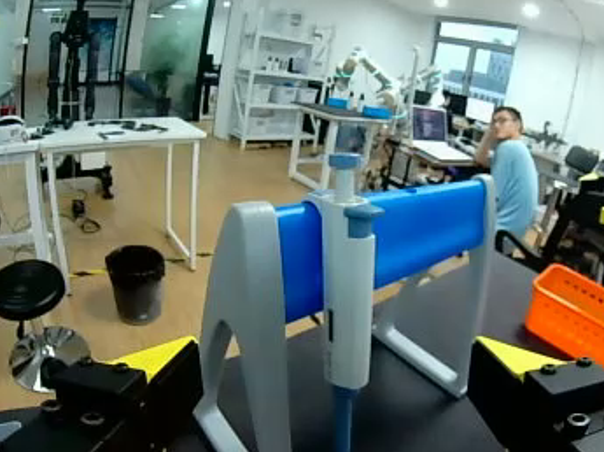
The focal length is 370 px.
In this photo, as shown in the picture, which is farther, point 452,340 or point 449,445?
point 452,340

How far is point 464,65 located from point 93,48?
17.150 ft

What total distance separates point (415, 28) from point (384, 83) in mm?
3622

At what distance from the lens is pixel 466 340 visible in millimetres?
403

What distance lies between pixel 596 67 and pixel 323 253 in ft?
17.779

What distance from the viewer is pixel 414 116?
7.007ft

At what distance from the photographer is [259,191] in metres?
3.188

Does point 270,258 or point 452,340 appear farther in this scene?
point 452,340

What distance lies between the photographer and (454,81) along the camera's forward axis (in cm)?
535.5

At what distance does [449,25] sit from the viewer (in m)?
5.162

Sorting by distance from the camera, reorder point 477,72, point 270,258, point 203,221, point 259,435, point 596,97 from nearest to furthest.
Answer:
point 270,258 < point 259,435 < point 203,221 < point 596,97 < point 477,72

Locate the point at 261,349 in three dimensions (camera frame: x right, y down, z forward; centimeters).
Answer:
(-2.3, 6.9, 19.9)

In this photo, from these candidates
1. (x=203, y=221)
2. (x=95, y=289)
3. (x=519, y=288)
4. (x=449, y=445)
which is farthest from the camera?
(x=203, y=221)

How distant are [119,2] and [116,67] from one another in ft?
3.252

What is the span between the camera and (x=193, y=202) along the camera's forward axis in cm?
180.6

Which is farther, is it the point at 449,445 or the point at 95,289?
the point at 95,289

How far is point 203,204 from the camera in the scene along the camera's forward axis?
110.55 inches

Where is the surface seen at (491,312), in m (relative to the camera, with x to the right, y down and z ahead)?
(0.336, 0.161, 0.596)

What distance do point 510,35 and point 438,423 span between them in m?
5.858

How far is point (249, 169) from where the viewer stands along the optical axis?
3742 mm

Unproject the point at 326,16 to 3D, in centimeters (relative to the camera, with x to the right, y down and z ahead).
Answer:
(29.1, -286.4, 452.2)

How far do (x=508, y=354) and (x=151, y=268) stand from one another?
1.655 metres

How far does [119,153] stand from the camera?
3.665 metres
